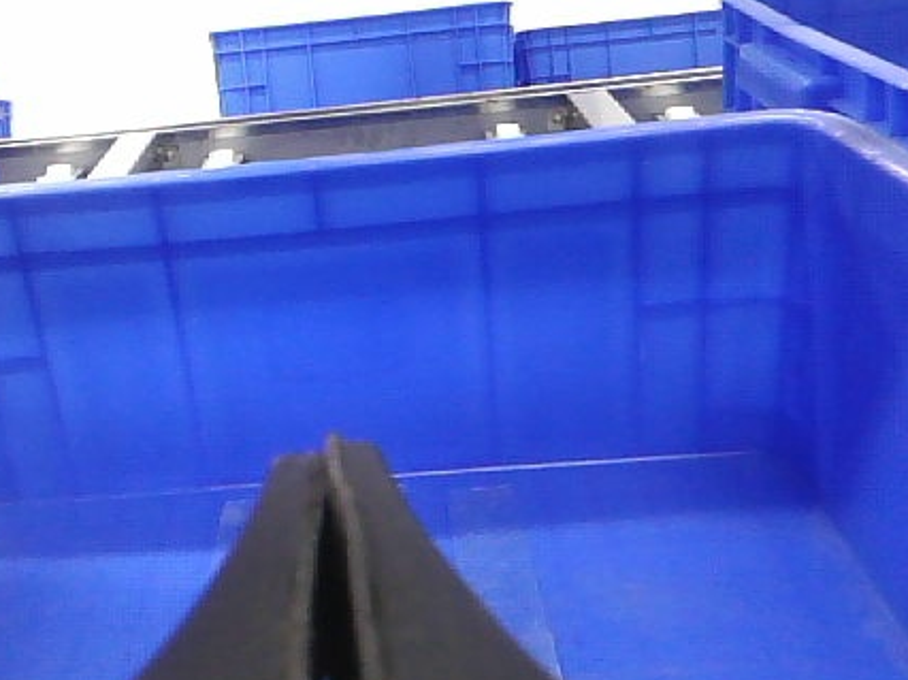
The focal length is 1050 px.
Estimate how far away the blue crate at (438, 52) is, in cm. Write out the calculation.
True size ≈ 41.3 cm
Opposite edges: (218, 76), (510, 43)
Size in the image = sqrt((510 - 218)^2 + (76 - 43)^2) = 294 px
Depth = focal length * true size / size in the image = 1050 * 41.3 / 294 = 147.5 cm
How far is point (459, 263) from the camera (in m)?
0.46
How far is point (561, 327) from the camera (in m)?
0.46
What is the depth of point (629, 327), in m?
0.46
